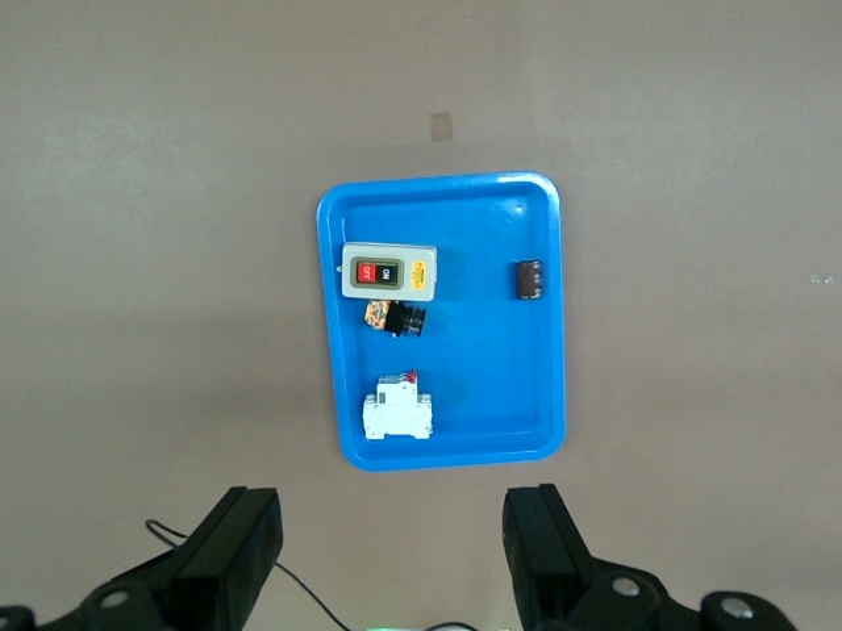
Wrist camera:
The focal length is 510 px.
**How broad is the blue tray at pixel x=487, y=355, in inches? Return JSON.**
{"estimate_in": 10.3}

